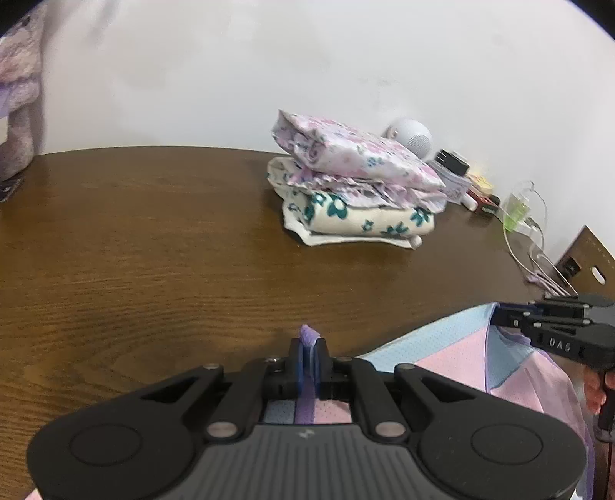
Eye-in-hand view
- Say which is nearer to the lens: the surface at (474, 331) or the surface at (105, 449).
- the surface at (105, 449)
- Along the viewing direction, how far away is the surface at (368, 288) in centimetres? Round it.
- 26 centimeters
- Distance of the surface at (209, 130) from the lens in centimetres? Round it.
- 38 centimeters
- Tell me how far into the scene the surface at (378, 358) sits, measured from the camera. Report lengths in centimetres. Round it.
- 17 centimeters
